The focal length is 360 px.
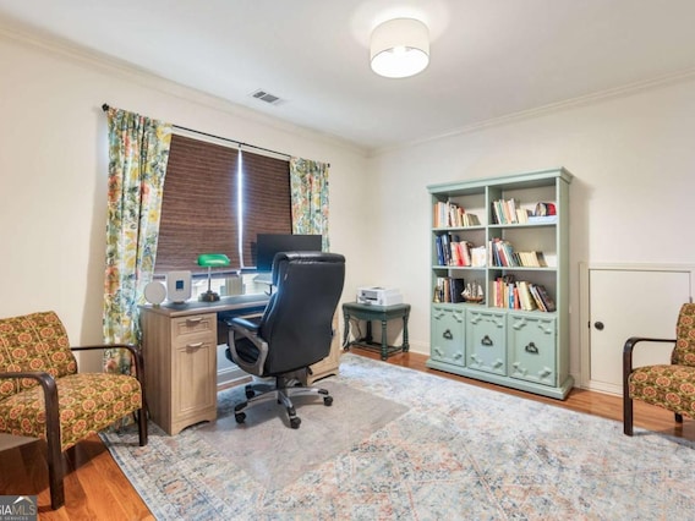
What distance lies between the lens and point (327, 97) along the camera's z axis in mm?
3021

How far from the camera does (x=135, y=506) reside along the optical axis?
1.62 m

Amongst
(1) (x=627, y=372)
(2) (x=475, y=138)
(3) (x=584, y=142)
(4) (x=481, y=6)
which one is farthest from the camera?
(2) (x=475, y=138)

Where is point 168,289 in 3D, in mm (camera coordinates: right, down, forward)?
(-1235, 199, 2471)

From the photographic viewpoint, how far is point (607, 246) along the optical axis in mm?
2920

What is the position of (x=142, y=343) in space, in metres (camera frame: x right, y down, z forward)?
(-1.45, 0.59, 2.54)

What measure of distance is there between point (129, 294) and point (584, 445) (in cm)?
304

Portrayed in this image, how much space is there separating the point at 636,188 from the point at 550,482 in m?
2.34

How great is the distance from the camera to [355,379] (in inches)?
127

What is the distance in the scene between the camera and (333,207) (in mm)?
4151

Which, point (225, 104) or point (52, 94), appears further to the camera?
point (225, 104)

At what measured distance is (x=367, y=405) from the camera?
105 inches

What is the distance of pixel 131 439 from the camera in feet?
7.22

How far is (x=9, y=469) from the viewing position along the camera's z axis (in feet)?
6.33

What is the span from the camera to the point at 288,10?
76.0 inches

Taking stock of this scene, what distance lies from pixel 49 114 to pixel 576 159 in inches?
156

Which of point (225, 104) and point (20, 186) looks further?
point (225, 104)

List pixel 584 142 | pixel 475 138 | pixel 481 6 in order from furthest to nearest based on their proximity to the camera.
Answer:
pixel 475 138 > pixel 584 142 > pixel 481 6

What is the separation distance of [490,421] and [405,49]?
2418mm

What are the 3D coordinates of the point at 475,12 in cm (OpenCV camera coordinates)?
(70, -135, 192)

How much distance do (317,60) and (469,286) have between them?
95.3 inches

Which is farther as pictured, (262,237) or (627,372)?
(262,237)

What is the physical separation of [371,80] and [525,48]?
1054 mm
